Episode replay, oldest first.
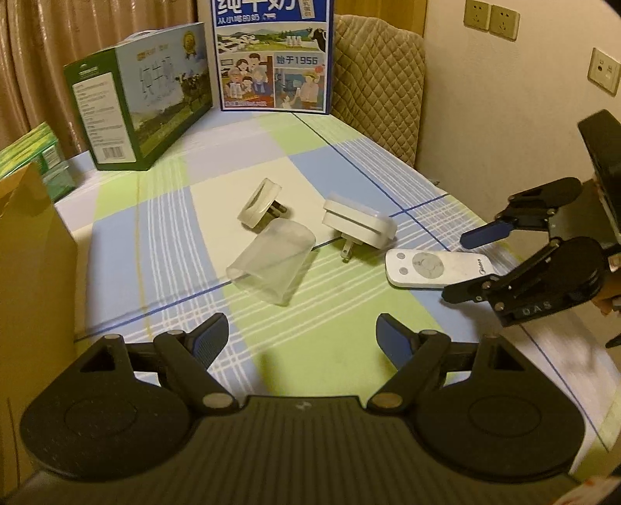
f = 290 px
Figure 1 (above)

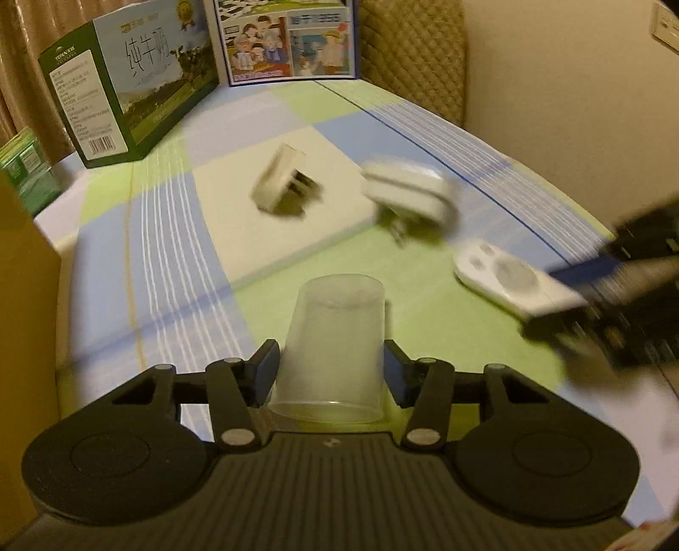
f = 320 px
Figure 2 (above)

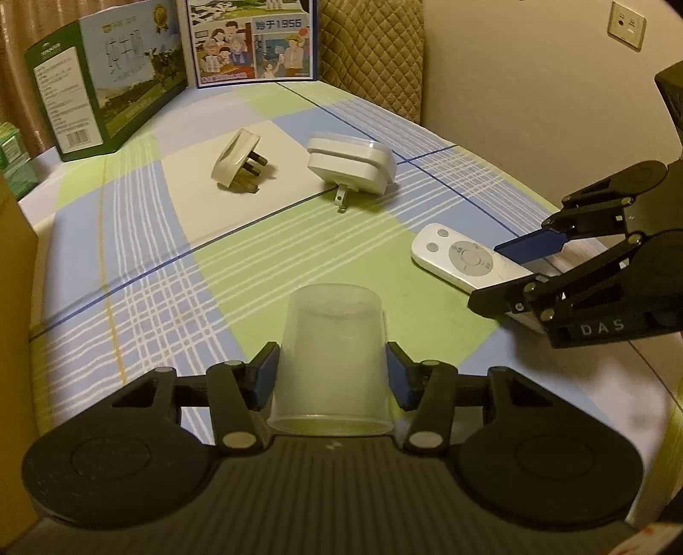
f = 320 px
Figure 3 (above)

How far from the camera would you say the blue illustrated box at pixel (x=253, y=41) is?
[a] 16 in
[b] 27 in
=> [a] 16 in
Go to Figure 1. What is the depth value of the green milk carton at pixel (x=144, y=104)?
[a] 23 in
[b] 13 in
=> [b] 13 in
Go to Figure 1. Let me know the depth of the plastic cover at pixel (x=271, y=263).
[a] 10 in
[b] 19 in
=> [a] 10 in
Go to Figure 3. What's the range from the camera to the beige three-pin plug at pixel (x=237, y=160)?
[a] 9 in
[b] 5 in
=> [a] 9 in
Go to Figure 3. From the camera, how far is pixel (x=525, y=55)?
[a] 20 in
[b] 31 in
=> [a] 20 in
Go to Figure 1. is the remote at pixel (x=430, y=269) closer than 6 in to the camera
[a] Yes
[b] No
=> [b] No
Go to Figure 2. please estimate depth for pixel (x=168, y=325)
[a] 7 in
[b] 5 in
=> [a] 7 in
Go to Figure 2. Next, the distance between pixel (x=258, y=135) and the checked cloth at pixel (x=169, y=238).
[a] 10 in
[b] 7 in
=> [b] 7 in
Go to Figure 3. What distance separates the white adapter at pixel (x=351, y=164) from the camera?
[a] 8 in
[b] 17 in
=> [a] 8 in
